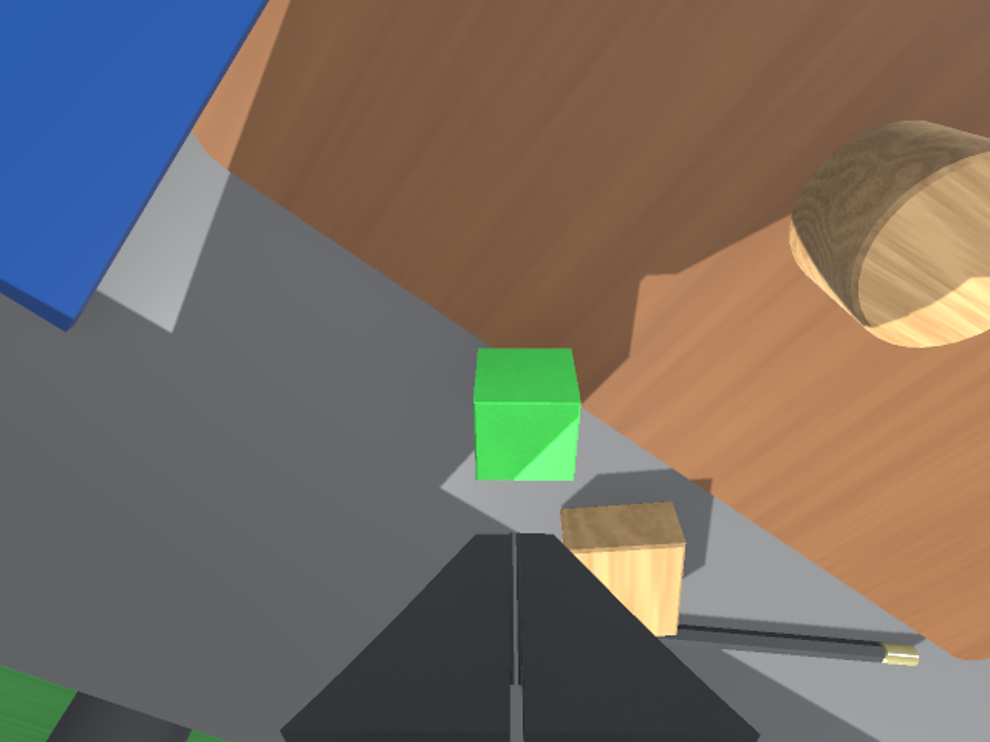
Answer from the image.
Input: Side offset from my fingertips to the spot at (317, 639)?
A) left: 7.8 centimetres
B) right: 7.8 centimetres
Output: A
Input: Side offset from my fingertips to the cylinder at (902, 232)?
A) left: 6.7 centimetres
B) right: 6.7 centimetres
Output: B
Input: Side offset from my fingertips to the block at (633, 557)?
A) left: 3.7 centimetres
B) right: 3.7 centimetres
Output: B
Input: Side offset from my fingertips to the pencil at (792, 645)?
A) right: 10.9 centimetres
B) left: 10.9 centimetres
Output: A
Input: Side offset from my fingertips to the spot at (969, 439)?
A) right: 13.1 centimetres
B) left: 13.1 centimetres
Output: A
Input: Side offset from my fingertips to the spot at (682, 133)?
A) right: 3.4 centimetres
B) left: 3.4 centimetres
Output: A
